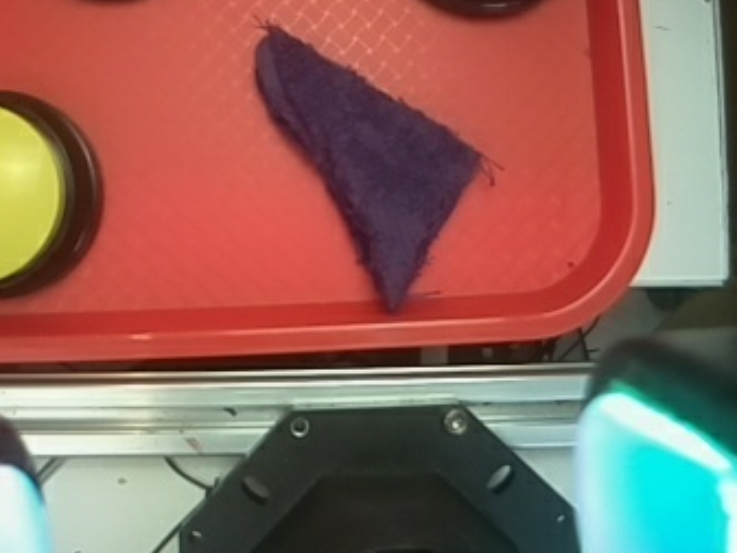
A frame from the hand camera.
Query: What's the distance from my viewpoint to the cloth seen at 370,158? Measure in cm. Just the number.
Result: 28.9
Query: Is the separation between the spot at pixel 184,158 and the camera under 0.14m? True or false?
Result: False
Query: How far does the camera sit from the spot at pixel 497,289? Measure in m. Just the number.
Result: 0.313
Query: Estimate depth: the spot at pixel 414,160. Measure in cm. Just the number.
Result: 29.4
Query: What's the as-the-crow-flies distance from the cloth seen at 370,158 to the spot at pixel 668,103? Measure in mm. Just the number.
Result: 139
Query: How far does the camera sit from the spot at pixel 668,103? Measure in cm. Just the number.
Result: 31.9
